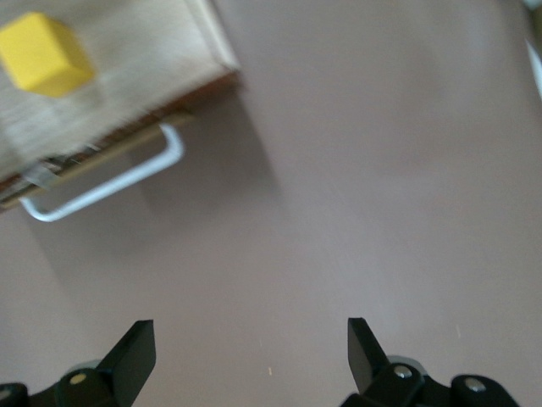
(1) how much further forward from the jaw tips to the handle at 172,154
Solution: 16.6 cm
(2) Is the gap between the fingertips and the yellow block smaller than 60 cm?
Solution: Yes
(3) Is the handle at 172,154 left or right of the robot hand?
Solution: Left
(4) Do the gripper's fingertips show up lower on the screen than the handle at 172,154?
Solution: Yes
